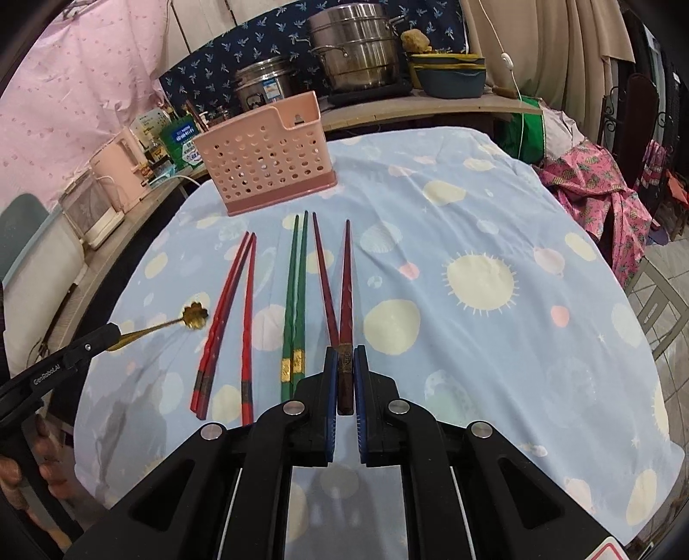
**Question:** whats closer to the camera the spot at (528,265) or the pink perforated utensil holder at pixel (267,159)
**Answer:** The spot at (528,265)

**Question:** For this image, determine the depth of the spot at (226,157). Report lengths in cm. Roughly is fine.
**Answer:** 32 centimeters

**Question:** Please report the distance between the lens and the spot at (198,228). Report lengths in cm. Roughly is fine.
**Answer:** 39 centimeters

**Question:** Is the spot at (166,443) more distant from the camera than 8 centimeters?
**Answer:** Yes

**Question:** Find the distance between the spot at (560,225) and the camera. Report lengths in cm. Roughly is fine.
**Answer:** 22 centimeters

